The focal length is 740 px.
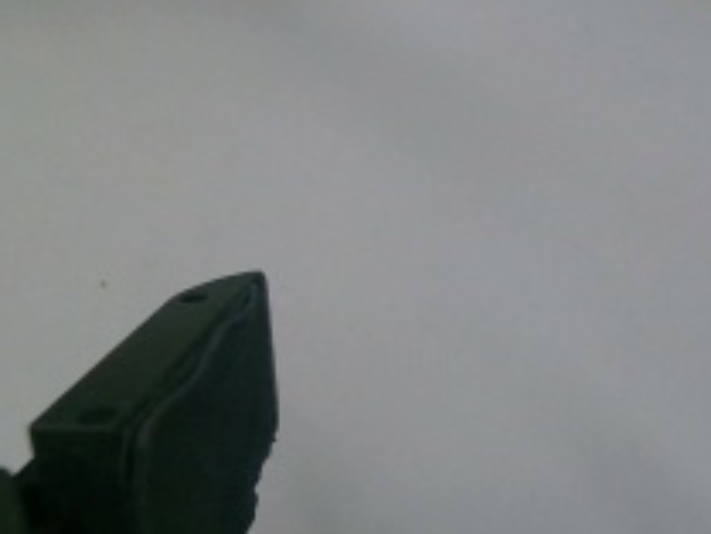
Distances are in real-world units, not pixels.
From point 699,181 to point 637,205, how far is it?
34mm

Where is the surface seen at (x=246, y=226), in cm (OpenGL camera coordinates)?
(-2.8, 1.1, -21.1)

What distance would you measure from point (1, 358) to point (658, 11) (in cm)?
33.0

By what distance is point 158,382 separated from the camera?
74 millimetres

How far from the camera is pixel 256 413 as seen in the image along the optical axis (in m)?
0.10

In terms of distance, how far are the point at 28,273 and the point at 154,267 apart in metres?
0.03

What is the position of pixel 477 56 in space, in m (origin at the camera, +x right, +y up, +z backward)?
(0.050, 0.086, -0.298)

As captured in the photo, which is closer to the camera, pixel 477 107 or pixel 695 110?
pixel 477 107

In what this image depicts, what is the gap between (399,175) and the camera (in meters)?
0.23

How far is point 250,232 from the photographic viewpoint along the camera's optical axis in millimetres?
209

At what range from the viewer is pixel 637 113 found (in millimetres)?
283

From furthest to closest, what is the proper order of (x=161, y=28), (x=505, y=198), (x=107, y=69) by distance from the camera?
(x=161, y=28) > (x=107, y=69) > (x=505, y=198)

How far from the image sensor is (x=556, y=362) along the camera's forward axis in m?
0.19

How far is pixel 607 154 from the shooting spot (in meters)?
0.26

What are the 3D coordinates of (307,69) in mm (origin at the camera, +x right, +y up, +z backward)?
(-16, 71, -273)

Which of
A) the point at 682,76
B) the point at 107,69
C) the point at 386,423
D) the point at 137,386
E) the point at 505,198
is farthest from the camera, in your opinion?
the point at 682,76

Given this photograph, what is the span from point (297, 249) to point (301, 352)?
3.5 centimetres

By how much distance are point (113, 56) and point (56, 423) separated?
0.720 ft

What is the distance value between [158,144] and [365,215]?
6.5cm

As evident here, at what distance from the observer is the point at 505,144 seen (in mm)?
255

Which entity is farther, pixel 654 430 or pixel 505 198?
pixel 505 198

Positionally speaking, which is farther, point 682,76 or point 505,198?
point 682,76

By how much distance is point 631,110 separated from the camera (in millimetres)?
283
